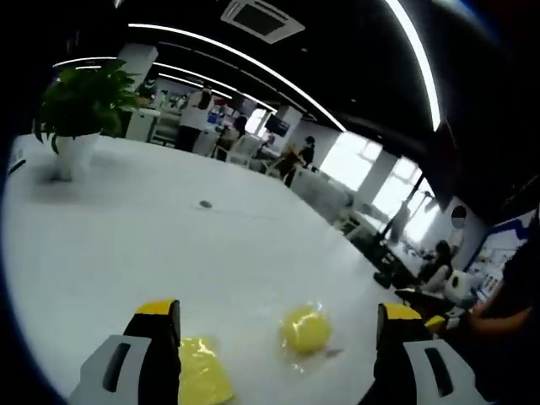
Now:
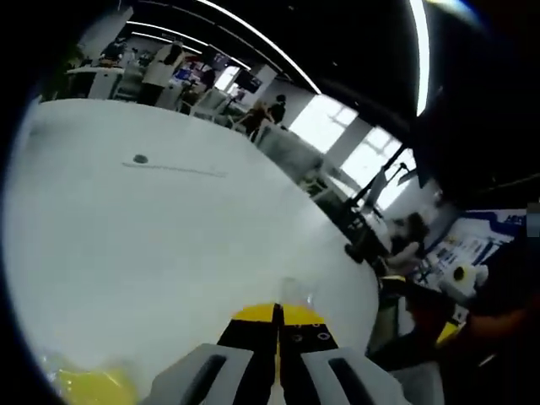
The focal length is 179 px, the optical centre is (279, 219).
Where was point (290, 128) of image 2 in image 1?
[321, 168]
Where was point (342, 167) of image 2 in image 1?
[373, 203]
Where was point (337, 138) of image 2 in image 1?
[366, 174]
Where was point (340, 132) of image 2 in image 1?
[368, 168]
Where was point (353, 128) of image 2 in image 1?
[380, 162]
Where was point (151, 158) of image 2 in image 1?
[214, 204]
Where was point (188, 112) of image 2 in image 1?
[224, 158]
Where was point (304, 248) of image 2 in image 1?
[338, 276]
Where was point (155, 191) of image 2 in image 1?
[223, 231]
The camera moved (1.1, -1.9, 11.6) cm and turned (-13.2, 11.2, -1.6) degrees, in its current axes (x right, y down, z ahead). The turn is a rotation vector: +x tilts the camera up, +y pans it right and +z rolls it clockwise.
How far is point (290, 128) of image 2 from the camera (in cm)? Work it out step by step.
Same point in image 1: (321, 168)
Lens distortion: too large to triangulate
Estimated depth ≈ 494.2 cm
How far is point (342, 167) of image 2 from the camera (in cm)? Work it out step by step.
Same point in image 1: (373, 203)
Lens distortion: too large to triangulate
Estimated depth ≈ 429.4 cm
